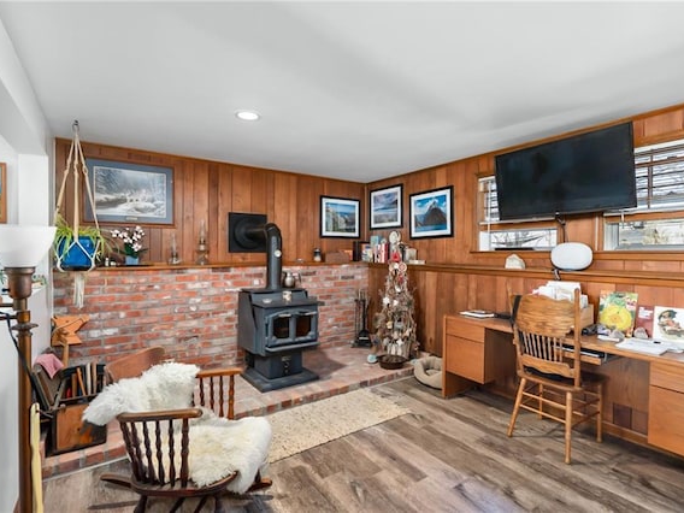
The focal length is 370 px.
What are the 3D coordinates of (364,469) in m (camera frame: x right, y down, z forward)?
(0.14, 1.33, 2.33)

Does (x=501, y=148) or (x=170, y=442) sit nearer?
(x=170, y=442)

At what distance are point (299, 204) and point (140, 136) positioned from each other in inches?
77.1

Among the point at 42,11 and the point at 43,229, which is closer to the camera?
the point at 43,229

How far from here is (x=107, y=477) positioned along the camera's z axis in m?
2.08

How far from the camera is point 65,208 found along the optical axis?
342 cm

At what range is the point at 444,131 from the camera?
3.09 meters

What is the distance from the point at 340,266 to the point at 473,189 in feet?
6.38

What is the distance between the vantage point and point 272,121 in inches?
112

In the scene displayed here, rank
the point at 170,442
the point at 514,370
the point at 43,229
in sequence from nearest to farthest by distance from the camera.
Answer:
the point at 43,229 < the point at 170,442 < the point at 514,370

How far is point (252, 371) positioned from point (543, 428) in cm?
261

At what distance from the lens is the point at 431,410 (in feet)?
10.3

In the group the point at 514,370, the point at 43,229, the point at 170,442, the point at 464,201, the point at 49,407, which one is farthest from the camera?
the point at 464,201

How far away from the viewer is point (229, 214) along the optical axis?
167 inches

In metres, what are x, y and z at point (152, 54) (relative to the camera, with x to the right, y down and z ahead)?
(-0.96, -1.02, 1.91)

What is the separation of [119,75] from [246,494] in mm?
2469

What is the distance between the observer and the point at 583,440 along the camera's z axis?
2.67m

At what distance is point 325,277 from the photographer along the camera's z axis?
15.7 feet

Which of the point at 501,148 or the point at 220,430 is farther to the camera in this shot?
the point at 501,148

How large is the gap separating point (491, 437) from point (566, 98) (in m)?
2.38

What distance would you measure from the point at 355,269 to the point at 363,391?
6.25 ft

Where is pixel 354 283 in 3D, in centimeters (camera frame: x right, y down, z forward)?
(17, 37, 507)

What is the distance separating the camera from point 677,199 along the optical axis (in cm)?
251
